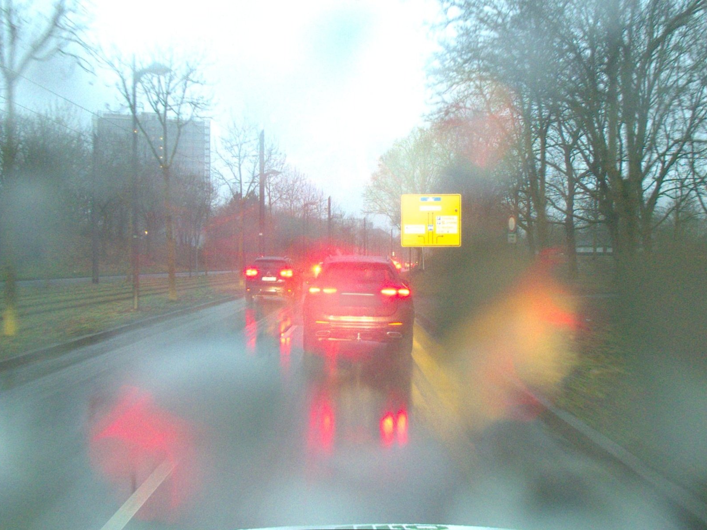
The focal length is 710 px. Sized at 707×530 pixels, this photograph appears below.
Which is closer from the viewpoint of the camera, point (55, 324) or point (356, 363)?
point (356, 363)

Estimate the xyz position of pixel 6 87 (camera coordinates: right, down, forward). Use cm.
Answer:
(-587, -286, 1205)

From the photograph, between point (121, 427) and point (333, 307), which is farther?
point (333, 307)

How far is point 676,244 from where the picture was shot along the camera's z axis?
49.4 m

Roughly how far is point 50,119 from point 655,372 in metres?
33.7

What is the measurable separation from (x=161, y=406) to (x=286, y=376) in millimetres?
3423

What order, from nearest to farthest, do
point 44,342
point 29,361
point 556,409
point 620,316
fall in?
point 556,409 → point 29,361 → point 44,342 → point 620,316

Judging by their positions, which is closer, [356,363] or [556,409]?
[556,409]

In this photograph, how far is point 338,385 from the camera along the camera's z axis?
10938 mm

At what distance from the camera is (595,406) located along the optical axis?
7.02m

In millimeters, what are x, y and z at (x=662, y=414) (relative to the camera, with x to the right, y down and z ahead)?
(2896, 1333, 6702)

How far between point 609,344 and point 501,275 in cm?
3040

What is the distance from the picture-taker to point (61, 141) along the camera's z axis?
35.8m

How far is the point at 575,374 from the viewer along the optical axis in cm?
885

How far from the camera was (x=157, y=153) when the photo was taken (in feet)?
73.8

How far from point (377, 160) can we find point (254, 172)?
957 centimetres

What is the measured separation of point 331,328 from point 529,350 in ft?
10.0

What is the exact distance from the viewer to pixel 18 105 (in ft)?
40.3

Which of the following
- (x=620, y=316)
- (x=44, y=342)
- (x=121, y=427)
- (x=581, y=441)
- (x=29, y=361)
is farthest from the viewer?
(x=620, y=316)

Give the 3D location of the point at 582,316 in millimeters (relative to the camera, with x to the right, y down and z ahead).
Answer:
(5659, 1223, 17663)

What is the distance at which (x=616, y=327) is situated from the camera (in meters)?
14.7

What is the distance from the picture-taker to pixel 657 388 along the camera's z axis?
7.82m

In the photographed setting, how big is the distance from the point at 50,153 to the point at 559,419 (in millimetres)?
34351
